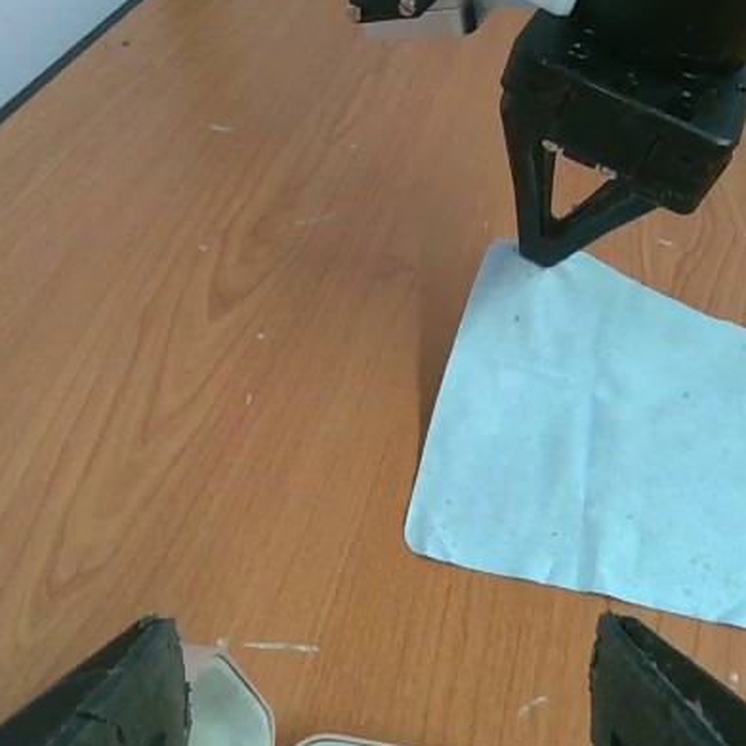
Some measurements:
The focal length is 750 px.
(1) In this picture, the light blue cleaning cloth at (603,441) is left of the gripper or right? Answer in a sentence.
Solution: Relative to my fingers, the light blue cleaning cloth at (603,441) is on my right.
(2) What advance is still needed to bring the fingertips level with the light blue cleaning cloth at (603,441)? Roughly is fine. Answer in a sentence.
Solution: Ignoring sideways offset, the light blue cleaning cloth at (603,441) is ahead of the fingertips along the gripper's pointing direction by 0.19 metres.
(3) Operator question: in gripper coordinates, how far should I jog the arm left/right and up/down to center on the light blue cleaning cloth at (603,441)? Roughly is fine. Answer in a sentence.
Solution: The in-plane displacement from the gripper axis to the light blue cleaning cloth at (603,441) amounts to 0.09 metres to the right and 0.07 metres down.
